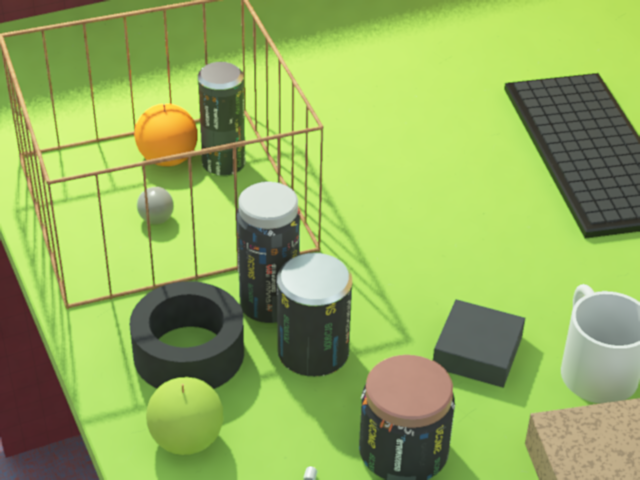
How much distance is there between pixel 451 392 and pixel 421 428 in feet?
0.144

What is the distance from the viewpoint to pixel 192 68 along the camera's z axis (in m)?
1.751

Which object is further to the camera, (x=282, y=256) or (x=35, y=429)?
(x=35, y=429)

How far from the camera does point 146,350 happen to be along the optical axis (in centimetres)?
129.7

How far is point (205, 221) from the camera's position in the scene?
1518 millimetres

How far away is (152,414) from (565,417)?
0.388 meters

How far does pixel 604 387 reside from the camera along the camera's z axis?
1304 millimetres

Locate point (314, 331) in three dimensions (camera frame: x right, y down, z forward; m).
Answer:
(-0.005, 0.090, 1.290)

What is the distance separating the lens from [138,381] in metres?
1.331

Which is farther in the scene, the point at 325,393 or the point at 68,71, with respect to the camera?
the point at 68,71

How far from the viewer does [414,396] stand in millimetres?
1195

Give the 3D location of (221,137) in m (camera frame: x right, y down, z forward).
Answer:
(-0.115, -0.119, 1.537)

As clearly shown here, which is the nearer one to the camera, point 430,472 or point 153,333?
point 430,472

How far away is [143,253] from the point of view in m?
1.475

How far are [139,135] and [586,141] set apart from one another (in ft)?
1.783

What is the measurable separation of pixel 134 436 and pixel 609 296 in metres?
0.492

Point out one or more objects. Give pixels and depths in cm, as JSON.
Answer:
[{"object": "mug", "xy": [598, 361], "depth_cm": 128.4}, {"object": "keyboard", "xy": [584, 149], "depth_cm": 160.8}]

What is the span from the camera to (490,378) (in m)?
1.330
